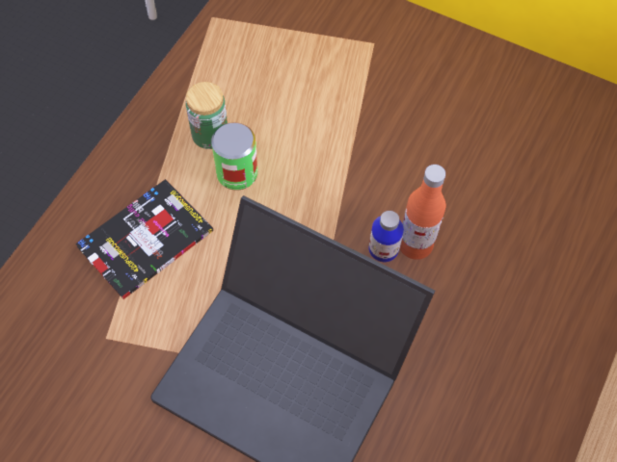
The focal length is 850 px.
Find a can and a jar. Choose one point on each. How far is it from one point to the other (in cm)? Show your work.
Can: pixel (235, 156), depth ≈ 140.5 cm
Jar: pixel (205, 112), depth ≈ 143.8 cm
Offset in the image plane ≈ 9.5 cm
Depth offset = 143.8 − 140.5 = 3.3 cm
Distance = √(offset in the image plane² + depth offset²) = √(9.5² + 3.3²) = 10.1 cm
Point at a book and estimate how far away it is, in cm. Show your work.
Location: (144, 238)
Edge pixels: (99, 271), (189, 203)
Apparent size = √((189 − 99)² + (271 − 203)²) = 113 px
True size ≈ 19.2 cm
Distance from the camera = focal length × true size / apparent size = 850 × 19.2 / 113 = 144.4 cm
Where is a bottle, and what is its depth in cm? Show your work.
Location: (423, 215)
Edge pixels: (407, 207), (442, 216)
Apparent size = √((442 − 407)² + (216 − 207)²) = 36 px
True size ≈ 5.7 cm
Distance from the camera = focal length × true size / apparent size = 850 × 5.7 / 36 = 134.6 cm
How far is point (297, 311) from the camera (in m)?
1.346
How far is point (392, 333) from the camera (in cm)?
128.0
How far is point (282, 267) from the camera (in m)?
1.311
